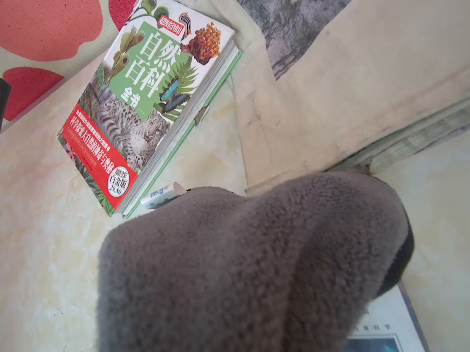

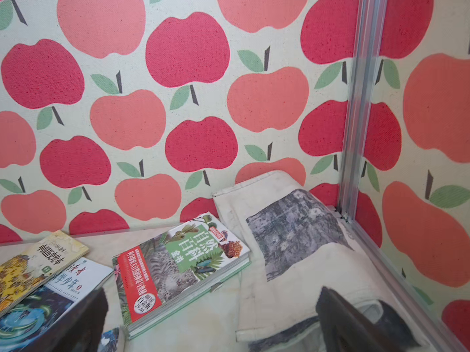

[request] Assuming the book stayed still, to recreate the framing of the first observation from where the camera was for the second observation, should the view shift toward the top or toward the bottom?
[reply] toward the bottom
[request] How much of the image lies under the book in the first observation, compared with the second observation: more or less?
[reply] more
